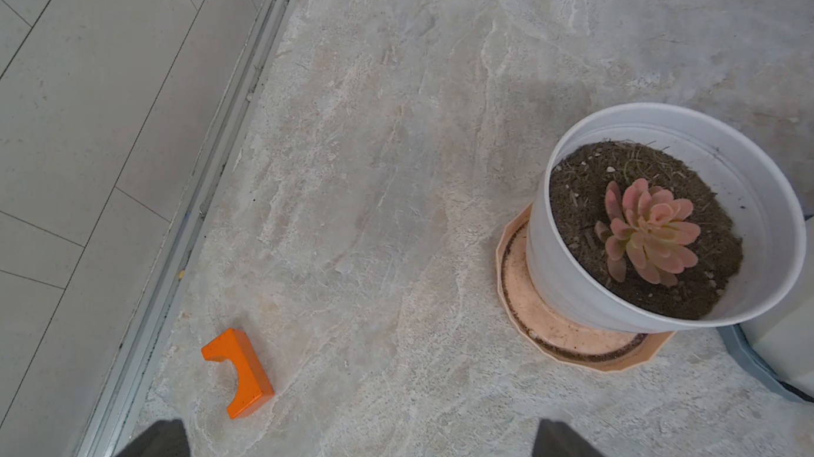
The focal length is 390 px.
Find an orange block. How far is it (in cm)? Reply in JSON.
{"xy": [233, 349], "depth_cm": 31.5}
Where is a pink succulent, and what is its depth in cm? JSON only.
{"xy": [649, 234], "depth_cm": 24.0}
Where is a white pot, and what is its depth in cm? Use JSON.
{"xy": [750, 187], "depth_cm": 23.4}
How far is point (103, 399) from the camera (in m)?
0.376
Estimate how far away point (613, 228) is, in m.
0.240
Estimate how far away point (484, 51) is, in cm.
42.8
